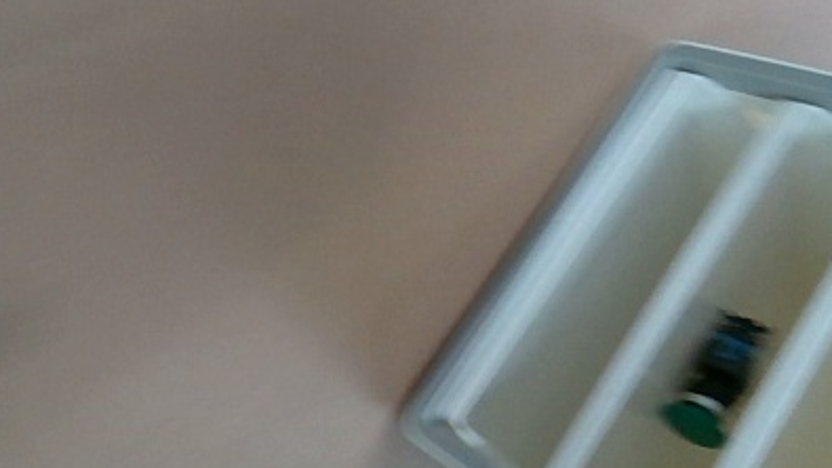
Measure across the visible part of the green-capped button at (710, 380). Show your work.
Physical size ≈ 8.1 cm
Opposite edges: (686, 439), (738, 314)
Apparent size = sqrt((738 - 686)^2 + (439 - 314)^2) = 135 px
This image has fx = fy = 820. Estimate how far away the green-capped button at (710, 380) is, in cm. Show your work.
Distance = focal length * physical size / apparent size = 820 * 8.1 / 135 = 49.2 cm
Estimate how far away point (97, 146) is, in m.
0.264
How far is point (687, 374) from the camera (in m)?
0.483
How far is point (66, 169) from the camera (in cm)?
25.9
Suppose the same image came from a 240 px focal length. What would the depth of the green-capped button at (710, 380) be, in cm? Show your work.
Distance = focal length * physical size / apparent size = 240 * 8.1 / 135 = 14.4 cm
